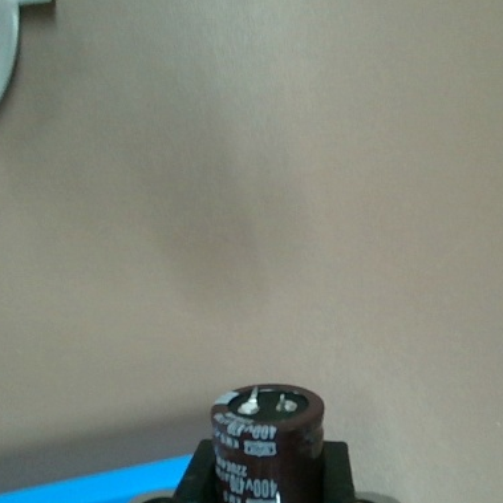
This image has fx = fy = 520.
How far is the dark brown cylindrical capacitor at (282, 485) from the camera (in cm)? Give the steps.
Real size: about 2.8 cm
Edge pixels: (216, 485), (323, 485)
Size in the image = 323 - 216 = 107 px
Distance = focal length * real size / size in the image = 520 * 2.8 / 107 = 13.6 cm
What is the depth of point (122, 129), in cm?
27.0
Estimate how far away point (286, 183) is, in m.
0.278
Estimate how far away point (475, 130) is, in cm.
28.1
